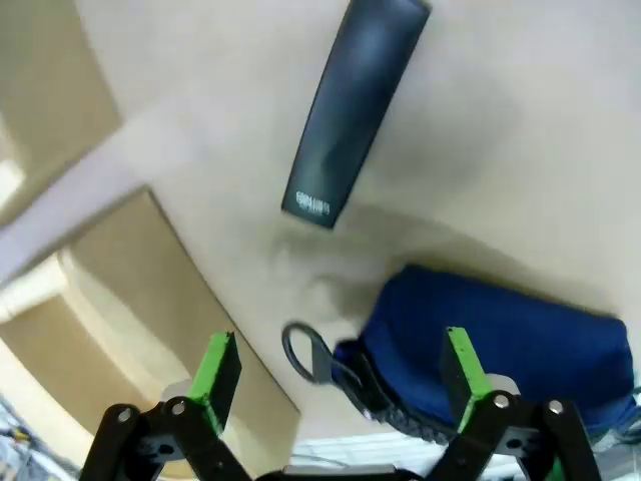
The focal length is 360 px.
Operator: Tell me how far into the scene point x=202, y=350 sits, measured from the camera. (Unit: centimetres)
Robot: about 21.8 cm
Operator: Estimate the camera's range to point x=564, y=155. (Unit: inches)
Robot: about 6.5 in
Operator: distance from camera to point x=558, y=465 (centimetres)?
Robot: about 6.9 cm
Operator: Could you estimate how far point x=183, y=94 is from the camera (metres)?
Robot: about 0.184 m
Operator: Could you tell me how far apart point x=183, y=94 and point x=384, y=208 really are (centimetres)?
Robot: about 13.1 cm
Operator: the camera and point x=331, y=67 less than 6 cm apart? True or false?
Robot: false
